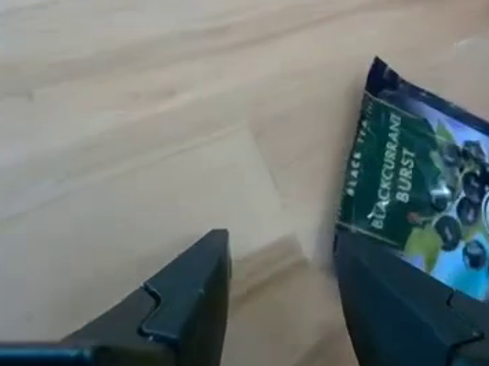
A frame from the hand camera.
* **the sachet @ 444,194 offset from fingertips along pointing direction (millimetres):** 27
* **required lateral move for the sachet @ 444,194:** right
* **the sachet @ 444,194 vert. offset from the gripper's centerline, wrist cam (millimetres; count down as positive):** -5
